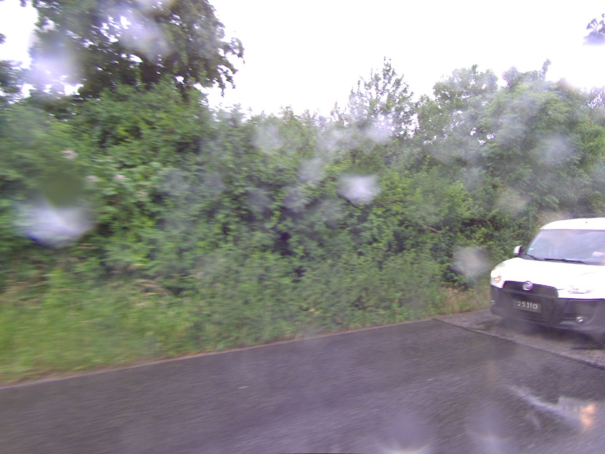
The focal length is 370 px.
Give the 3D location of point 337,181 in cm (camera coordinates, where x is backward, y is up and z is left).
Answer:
(-714, 85, -68)

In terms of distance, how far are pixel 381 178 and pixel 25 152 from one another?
17.8 ft

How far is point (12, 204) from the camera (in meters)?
5.07

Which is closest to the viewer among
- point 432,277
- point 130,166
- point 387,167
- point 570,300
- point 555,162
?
point 570,300

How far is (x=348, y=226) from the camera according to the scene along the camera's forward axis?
22.6 feet

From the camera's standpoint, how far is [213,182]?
592cm

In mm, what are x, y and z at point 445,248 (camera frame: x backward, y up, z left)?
(-7943, -448, -3134)

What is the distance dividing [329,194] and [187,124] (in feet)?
9.16

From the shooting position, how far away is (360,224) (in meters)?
6.74

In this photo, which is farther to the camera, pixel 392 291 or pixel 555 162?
pixel 555 162

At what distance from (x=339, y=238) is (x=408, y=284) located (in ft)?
4.56

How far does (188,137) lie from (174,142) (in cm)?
25

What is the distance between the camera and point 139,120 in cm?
641

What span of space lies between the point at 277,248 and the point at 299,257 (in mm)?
461

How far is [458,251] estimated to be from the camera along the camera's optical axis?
7.71 meters

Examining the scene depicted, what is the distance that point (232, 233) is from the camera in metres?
5.73

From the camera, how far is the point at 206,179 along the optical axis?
607 centimetres

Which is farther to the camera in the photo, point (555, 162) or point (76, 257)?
point (555, 162)

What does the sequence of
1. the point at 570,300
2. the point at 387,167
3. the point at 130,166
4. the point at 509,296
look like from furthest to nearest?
the point at 387,167 > the point at 130,166 > the point at 509,296 > the point at 570,300

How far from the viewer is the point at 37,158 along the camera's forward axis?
5.16m

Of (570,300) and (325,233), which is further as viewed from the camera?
(325,233)

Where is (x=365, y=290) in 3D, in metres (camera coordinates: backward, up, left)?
(-6.08, -1.01, -1.04)

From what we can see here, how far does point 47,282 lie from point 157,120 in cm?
311
